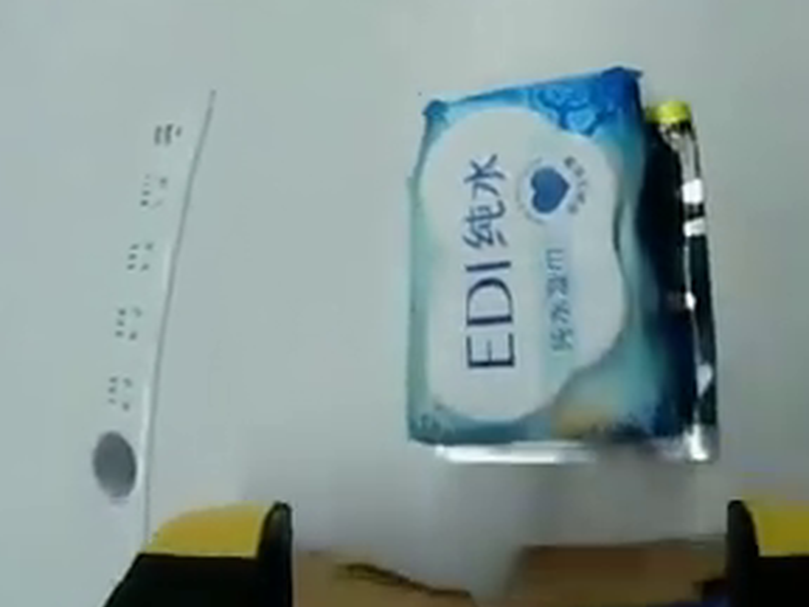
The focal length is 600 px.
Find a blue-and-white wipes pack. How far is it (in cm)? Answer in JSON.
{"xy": [540, 265], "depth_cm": 19.2}
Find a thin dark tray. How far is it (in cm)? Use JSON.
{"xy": [692, 273], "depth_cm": 24.4}
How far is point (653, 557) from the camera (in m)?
0.18
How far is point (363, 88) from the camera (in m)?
0.31
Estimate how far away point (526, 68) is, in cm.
29.4
